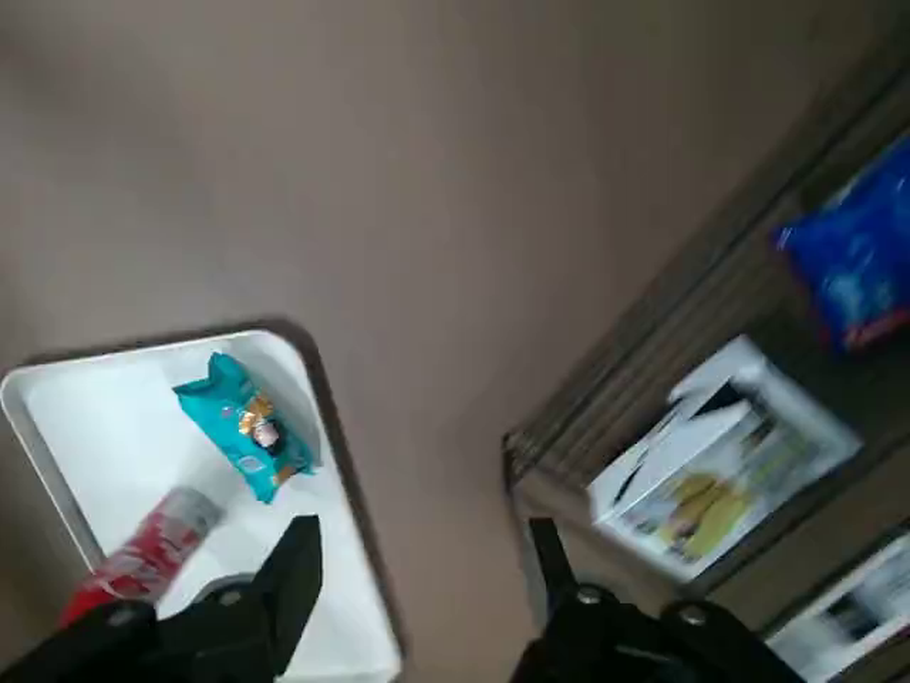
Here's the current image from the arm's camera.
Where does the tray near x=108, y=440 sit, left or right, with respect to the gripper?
left

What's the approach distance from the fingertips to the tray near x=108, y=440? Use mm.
307

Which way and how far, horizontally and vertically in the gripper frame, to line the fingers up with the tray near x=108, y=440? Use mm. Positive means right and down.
[-292, 64]

